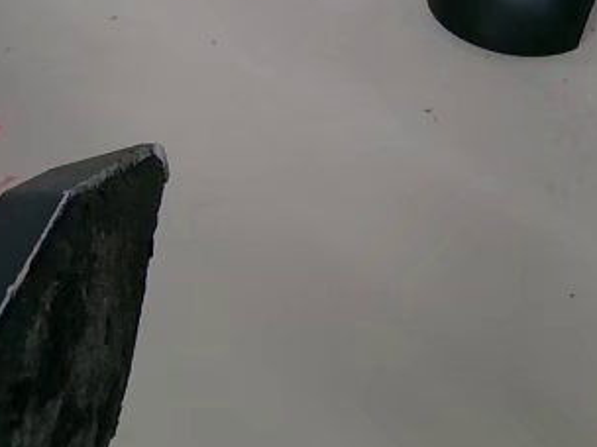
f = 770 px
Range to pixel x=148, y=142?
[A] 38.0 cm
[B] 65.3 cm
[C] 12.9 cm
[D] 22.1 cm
[D]
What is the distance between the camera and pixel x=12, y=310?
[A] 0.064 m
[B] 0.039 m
[A]
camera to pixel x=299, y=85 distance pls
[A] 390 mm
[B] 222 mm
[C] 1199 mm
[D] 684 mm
[B]
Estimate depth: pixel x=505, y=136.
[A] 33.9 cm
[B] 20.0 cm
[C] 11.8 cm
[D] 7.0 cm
[B]
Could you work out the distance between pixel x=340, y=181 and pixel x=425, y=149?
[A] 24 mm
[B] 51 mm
[A]
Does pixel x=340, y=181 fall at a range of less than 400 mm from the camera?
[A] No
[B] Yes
[B]
